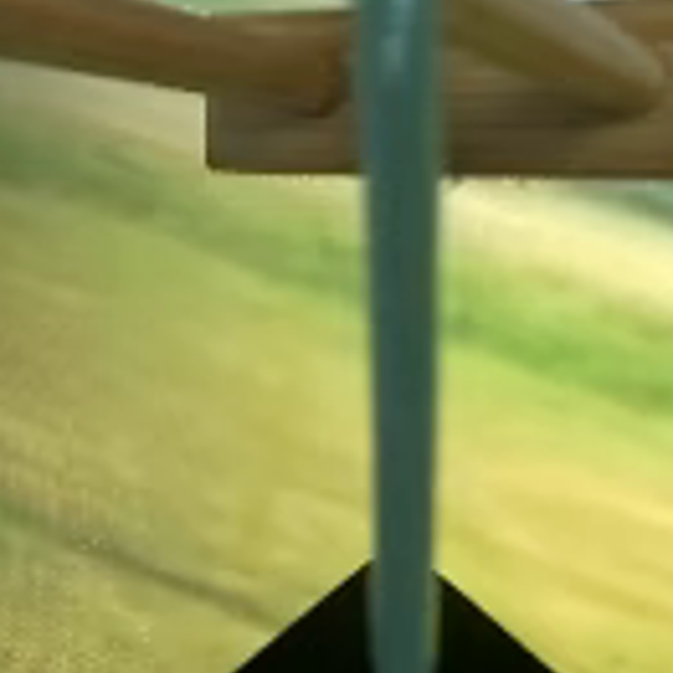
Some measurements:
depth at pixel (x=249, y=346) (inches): 9.4
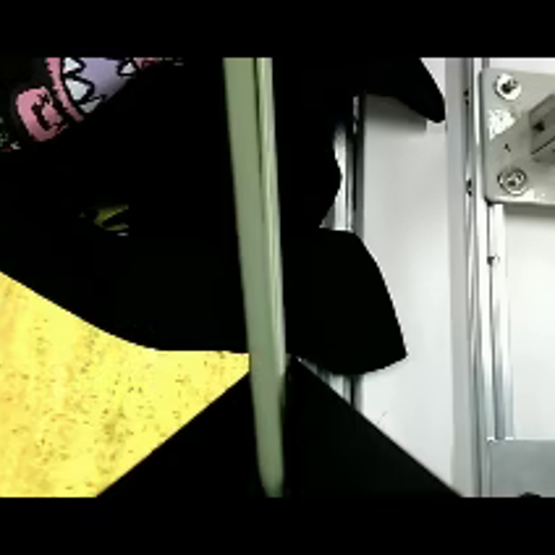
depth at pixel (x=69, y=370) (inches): 16.8
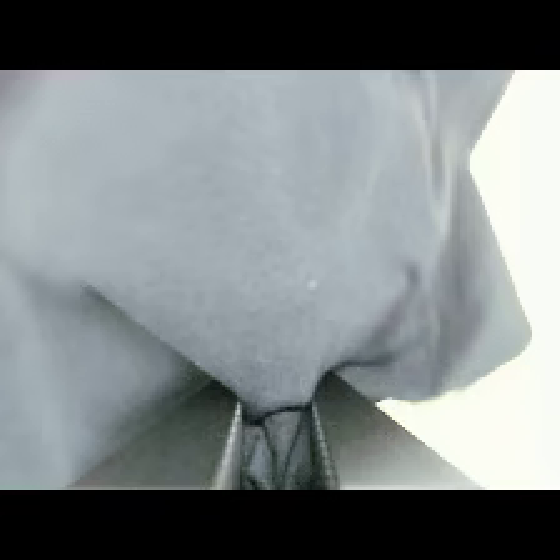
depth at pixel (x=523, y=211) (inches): 12.4
